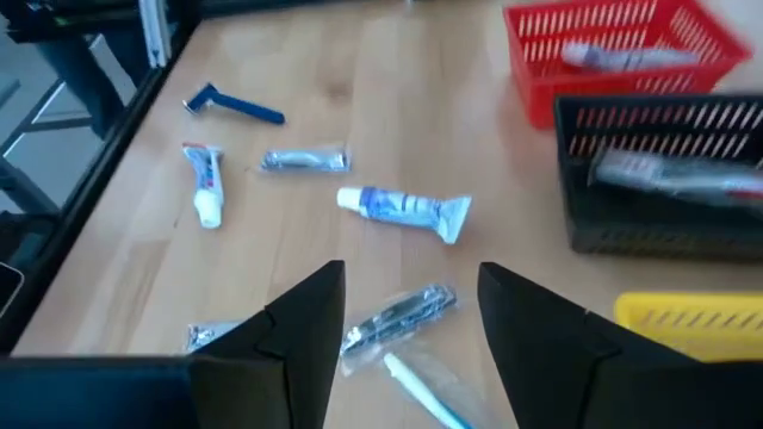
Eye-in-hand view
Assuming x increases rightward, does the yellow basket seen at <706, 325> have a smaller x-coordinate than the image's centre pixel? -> no
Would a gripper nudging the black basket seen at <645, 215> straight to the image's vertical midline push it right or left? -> left
